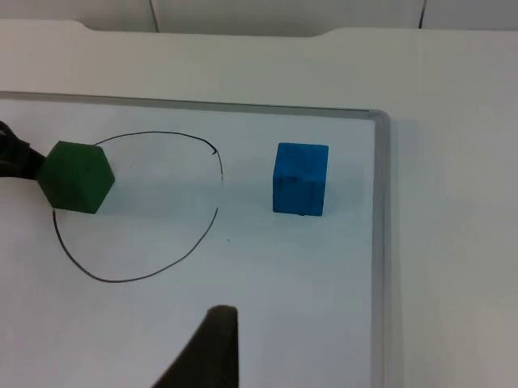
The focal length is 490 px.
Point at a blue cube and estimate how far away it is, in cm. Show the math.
Position in the image: (299, 179)
Edge pixels: (296, 215), (302, 144)
Apparent size = √((302 − 296)² + (215 − 144)²) = 71 px
True size ≈ 6.9 cm
Depth = focal length × true size / apparent size = 490 × 6.9 / 71 = 47.6 cm
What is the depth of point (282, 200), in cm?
46.9
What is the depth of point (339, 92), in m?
0.611
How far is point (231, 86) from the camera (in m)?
0.636
